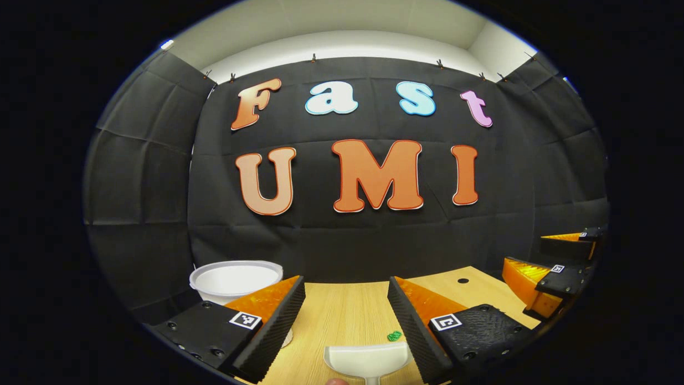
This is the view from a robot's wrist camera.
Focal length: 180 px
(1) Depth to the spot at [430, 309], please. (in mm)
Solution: 72 mm
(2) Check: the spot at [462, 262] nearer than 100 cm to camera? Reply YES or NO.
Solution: YES
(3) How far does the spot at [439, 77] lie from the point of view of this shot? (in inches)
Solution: 25.7 in
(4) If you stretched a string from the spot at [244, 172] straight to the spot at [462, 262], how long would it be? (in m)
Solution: 1.073 m
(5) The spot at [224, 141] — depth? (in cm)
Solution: 66.0 cm
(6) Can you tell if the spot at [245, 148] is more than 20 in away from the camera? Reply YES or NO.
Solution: YES
